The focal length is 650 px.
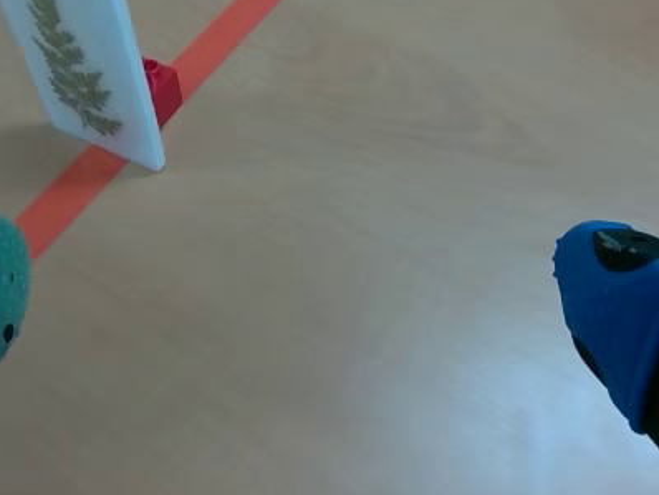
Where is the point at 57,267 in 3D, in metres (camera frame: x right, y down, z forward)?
(-0.104, 0.007, 0.252)

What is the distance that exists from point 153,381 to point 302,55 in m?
0.165

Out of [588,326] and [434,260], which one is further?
[434,260]

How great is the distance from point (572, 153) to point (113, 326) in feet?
0.659

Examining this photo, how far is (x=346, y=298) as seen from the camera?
24.5cm

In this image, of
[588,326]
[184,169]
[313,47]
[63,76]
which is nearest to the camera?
[588,326]

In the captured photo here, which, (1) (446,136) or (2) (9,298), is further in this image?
(1) (446,136)

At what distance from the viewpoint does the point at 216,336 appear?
0.237 metres

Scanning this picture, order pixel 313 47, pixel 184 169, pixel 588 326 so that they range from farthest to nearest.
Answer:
pixel 313 47 > pixel 184 169 > pixel 588 326

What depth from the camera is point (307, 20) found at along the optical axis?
31.8cm

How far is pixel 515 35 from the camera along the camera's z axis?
0.313 metres

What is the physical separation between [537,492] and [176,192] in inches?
6.93

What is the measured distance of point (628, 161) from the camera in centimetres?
27.5

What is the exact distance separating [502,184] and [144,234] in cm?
14.7

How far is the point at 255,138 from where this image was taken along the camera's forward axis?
0.282 meters

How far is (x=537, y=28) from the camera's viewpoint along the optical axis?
0.315 metres

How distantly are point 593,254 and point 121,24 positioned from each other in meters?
0.173

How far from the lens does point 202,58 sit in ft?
1.005

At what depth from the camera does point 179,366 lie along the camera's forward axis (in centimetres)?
23.2

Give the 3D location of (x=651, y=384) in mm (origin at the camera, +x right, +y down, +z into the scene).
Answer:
(46, 20, 92)

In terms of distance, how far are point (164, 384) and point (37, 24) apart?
0.446 ft

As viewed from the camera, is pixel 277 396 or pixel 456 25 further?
pixel 456 25

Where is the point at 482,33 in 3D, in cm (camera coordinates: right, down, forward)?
(7.6, -10.5, 31.3)
